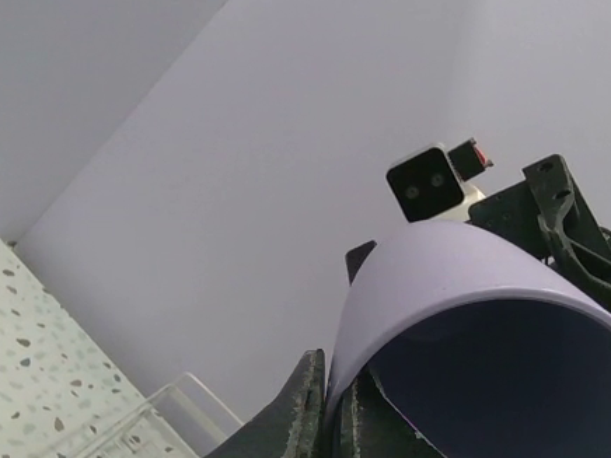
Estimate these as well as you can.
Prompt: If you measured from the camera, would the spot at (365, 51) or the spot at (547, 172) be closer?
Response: the spot at (547, 172)

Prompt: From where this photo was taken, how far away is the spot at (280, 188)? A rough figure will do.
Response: about 870mm

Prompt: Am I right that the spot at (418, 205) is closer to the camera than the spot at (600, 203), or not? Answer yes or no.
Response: yes

